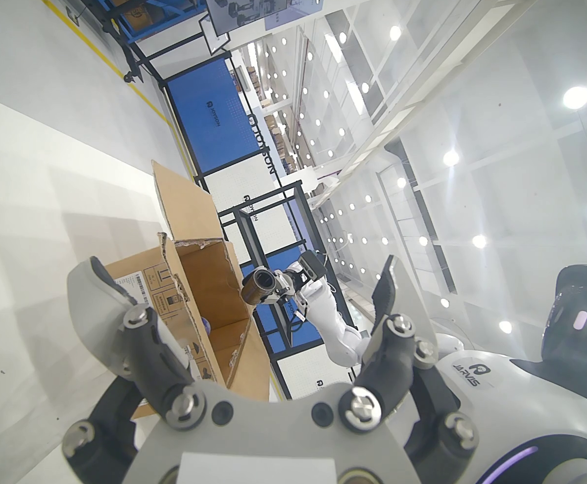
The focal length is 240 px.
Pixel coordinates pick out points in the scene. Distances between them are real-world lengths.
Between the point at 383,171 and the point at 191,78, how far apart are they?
4.289m

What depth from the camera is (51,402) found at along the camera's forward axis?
214 millimetres

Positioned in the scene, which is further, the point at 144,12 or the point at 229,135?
the point at 229,135

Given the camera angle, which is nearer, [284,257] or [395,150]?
[284,257]

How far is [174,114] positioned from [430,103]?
438.7 cm

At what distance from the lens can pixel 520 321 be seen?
13.467 feet

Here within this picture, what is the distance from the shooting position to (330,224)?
6670mm

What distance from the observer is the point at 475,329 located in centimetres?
485.1

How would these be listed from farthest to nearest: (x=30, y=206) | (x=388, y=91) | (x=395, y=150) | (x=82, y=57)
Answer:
(x=395, y=150) → (x=388, y=91) → (x=82, y=57) → (x=30, y=206)

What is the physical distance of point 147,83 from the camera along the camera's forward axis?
2.785 meters

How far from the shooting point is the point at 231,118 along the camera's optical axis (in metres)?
3.333

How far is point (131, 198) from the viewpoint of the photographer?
53.1 cm

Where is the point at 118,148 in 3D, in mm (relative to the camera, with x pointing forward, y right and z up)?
(1678, -1346, 730)

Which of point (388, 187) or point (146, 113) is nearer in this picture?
point (146, 113)

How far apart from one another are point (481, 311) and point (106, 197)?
6.025 meters

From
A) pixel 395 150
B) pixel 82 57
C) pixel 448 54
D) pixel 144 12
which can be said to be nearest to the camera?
pixel 82 57

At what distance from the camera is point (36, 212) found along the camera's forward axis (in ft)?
0.910

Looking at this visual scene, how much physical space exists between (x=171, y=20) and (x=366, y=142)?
3833 millimetres

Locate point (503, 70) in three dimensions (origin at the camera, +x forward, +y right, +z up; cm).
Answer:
(329.0, 299.9, 243.2)

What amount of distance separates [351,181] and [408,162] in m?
1.583

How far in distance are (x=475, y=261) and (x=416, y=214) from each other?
56.16 inches

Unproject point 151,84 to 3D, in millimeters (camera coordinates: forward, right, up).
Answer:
(2901, -1869, 2087)

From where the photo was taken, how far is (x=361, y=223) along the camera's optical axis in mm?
6624
